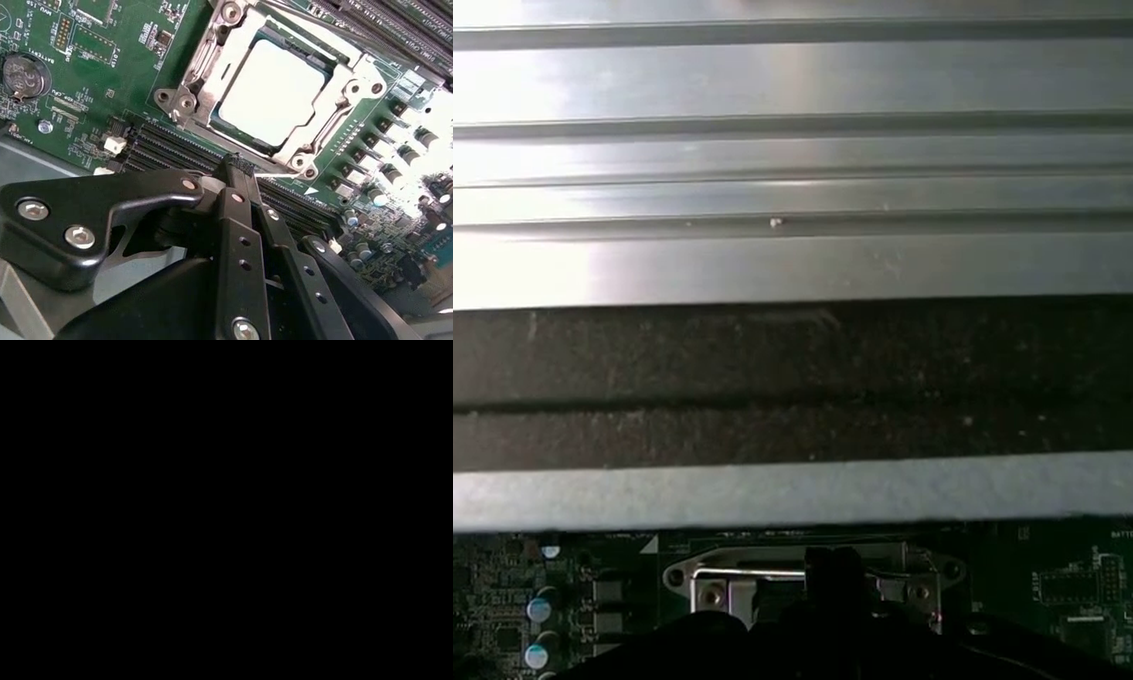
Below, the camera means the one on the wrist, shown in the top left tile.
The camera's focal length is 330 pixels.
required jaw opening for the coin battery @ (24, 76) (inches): 1
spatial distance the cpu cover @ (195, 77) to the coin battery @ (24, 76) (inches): 3
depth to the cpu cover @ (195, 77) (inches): 6
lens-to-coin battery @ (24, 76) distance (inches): 6
